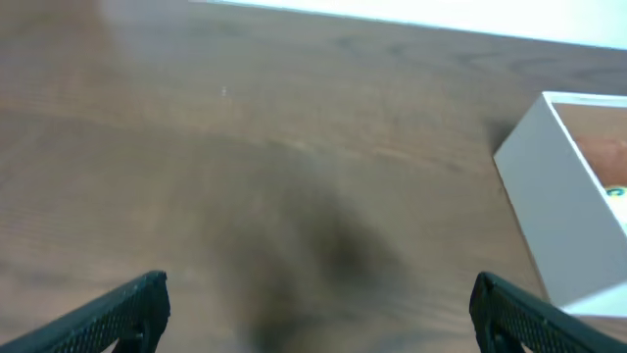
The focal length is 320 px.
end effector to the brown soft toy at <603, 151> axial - 7.8 in
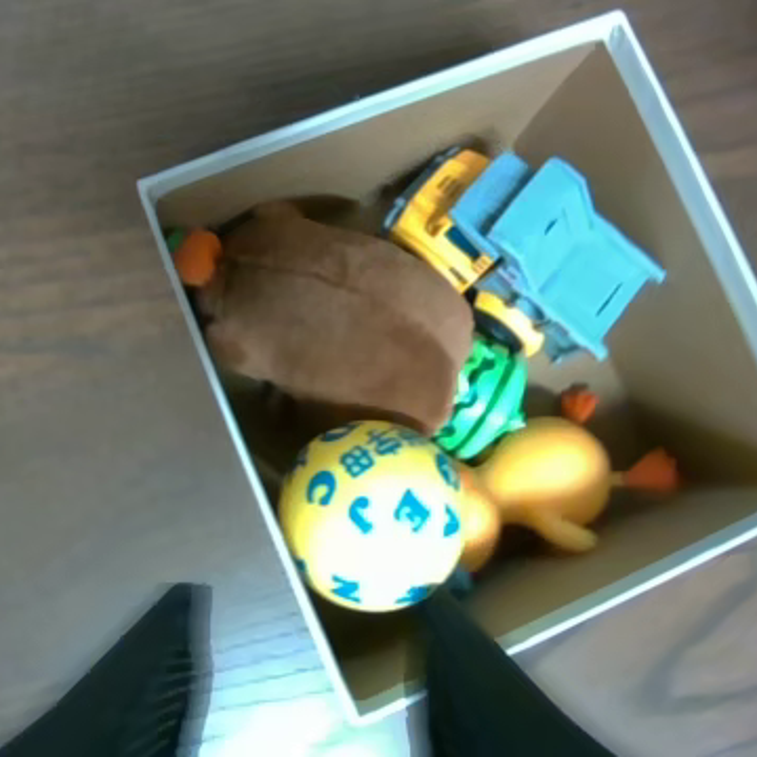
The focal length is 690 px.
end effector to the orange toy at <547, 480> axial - 6.3 in
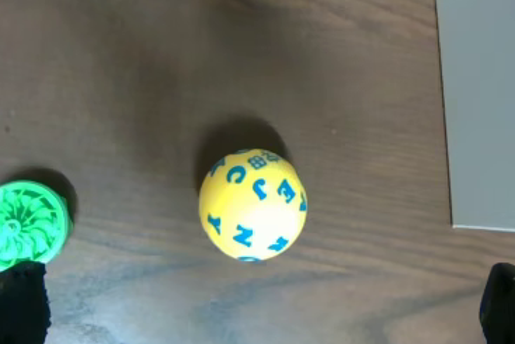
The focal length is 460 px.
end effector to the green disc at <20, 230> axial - 5.2 in
